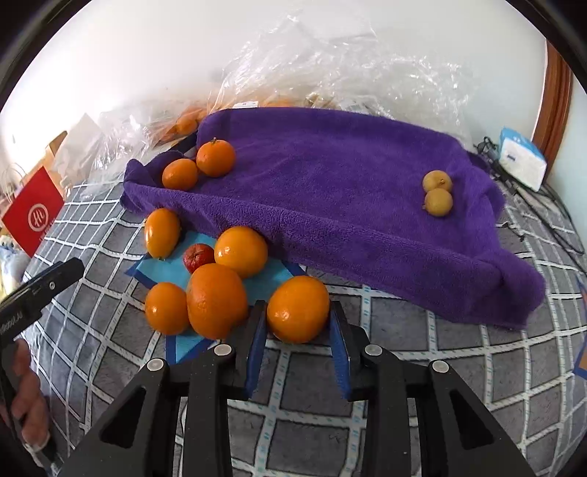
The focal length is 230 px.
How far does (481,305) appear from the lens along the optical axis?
10.2cm

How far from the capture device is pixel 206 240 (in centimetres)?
16.8

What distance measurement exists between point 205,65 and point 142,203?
14.44 inches

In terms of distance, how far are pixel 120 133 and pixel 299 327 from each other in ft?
1.46

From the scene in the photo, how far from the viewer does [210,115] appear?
0.28 meters

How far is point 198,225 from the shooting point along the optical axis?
164 mm

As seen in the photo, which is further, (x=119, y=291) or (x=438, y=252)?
(x=119, y=291)

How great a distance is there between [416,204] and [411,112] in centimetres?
22.0

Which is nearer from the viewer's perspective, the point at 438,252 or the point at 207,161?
the point at 438,252

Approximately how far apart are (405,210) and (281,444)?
0.18 meters

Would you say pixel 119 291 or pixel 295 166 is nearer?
pixel 119 291

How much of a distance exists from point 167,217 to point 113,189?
0.20 metres

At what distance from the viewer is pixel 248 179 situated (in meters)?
0.21

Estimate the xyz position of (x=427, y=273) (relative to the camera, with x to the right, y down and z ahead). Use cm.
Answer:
(7.2, 1.3, 11.0)

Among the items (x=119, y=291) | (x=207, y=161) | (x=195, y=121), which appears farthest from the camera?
(x=195, y=121)

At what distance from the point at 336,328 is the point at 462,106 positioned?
0.39 metres

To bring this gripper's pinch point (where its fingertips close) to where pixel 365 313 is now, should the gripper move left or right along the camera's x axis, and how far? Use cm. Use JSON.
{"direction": "right", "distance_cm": 3.9}

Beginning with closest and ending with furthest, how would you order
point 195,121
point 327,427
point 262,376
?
point 327,427 < point 262,376 < point 195,121

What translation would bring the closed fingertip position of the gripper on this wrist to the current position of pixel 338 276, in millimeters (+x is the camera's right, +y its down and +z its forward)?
(25, -20, 13)

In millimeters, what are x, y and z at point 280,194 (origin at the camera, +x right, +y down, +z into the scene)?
(-15, -48, 191)

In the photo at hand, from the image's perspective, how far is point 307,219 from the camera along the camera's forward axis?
123 mm

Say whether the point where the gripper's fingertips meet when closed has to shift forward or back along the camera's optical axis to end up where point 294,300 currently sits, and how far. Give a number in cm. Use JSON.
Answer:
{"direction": "back", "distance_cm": 2.6}

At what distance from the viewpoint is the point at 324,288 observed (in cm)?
11.4

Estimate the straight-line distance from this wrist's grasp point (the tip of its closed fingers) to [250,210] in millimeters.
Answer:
68

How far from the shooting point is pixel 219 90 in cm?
31.6

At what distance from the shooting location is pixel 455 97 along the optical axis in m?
0.23

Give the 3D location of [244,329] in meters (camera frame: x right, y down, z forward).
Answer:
(-0.023, 0.034, 0.091)
